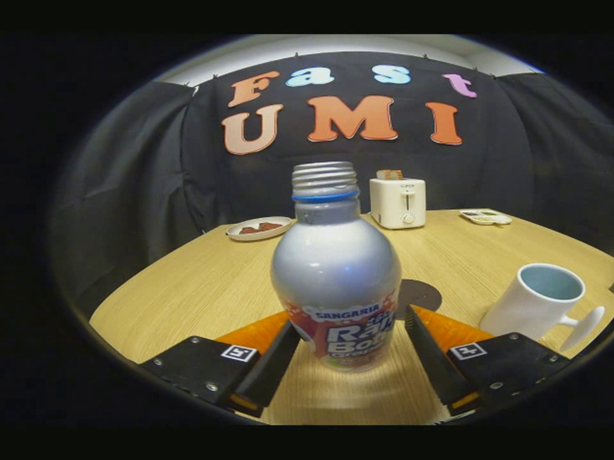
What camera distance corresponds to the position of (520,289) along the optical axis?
8.1 centimetres

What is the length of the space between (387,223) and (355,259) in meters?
0.391

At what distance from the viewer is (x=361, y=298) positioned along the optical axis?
0.076 metres

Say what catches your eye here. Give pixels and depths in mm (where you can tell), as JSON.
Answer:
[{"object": "white toaster", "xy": [398, 203], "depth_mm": 428}, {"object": "dark round coaster", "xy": [421, 296], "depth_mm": 184}, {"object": "wooden table", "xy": [203, 280]}, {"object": "white cup", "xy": [538, 304]}, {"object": "white plate", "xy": [258, 228]}, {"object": "bottle", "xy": [336, 268], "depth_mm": 76}]

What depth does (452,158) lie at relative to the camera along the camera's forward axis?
52.9 cm

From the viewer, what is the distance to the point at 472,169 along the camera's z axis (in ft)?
1.687

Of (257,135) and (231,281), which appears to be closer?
(231,281)

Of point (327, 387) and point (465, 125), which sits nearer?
point (327, 387)

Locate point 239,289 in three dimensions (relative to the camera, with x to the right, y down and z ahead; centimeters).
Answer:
(-9.6, 9.1, 26.8)

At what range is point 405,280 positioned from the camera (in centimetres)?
22.0

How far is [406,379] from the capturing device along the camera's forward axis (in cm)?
9.3

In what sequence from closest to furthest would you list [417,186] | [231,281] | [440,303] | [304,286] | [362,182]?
[304,286] < [440,303] < [231,281] < [417,186] < [362,182]

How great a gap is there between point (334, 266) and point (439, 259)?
0.257 metres

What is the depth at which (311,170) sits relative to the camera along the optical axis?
0.083m

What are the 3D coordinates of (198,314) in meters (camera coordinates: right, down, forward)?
(-0.143, 0.117, 0.220)

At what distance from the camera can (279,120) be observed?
2.148 ft

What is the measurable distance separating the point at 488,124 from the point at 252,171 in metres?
0.895

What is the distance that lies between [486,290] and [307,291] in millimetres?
221
